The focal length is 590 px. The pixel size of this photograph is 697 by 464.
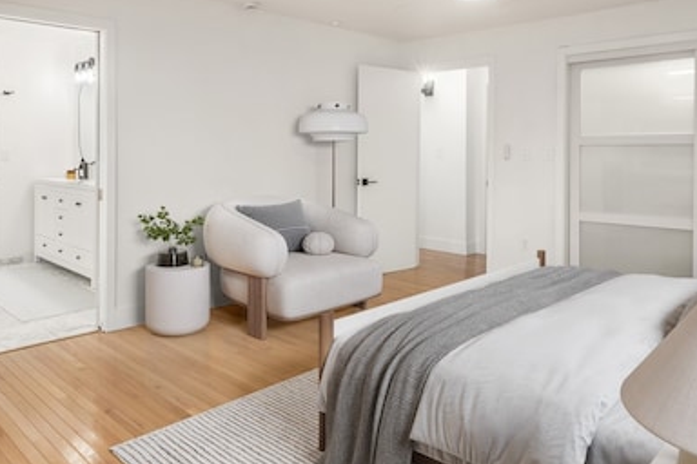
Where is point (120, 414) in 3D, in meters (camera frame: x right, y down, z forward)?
(-1.09, 0.87, 2.69)

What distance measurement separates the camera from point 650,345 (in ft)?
7.05

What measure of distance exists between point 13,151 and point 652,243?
20.1 ft

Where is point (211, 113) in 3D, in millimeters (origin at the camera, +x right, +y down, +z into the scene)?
(-1074, -925, 4463)

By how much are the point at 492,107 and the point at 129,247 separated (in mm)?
3576

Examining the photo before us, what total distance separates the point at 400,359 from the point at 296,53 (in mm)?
3773

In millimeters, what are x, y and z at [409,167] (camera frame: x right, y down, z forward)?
(617, -679, 6284)

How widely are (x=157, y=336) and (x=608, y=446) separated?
2950mm

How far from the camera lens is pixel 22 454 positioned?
2.27 meters

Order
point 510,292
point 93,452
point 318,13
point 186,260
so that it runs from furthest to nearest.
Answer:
1. point 318,13
2. point 186,260
3. point 510,292
4. point 93,452

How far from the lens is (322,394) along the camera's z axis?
2.28m

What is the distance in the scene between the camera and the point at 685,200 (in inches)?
195

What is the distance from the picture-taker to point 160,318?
381 centimetres

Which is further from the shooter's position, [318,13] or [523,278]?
[318,13]

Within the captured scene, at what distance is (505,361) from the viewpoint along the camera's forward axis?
1.92m

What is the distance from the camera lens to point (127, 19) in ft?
12.7

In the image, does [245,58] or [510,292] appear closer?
[510,292]

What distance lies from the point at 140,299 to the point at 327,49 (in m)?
2.89

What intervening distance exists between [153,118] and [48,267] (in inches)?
106

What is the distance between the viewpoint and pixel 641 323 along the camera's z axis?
2344mm

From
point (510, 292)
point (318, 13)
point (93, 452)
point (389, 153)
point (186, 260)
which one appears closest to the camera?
point (93, 452)

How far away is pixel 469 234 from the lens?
7.60 metres
